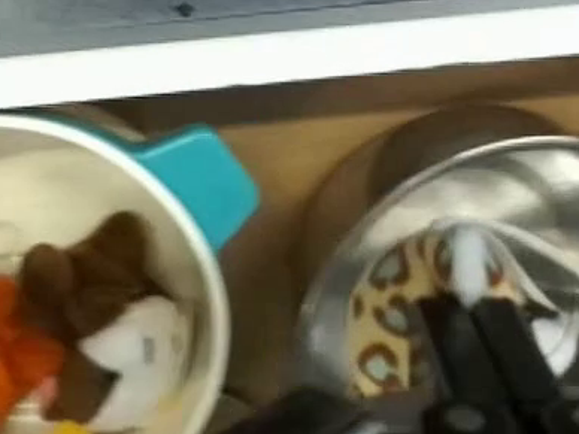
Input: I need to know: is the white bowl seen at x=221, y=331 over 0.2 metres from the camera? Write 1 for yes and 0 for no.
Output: 1
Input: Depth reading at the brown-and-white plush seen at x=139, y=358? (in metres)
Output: 0.325 metres
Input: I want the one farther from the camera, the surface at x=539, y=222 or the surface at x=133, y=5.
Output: the surface at x=133, y=5
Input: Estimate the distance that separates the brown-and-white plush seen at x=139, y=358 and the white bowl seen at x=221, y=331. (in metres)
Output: 0.031 metres
